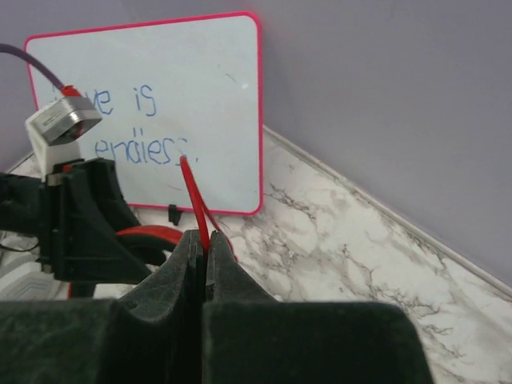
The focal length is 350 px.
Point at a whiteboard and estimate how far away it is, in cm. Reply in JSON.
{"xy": [165, 74], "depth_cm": 53.3}
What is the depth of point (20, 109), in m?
0.777
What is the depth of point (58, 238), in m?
0.297
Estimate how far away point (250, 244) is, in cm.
57.3
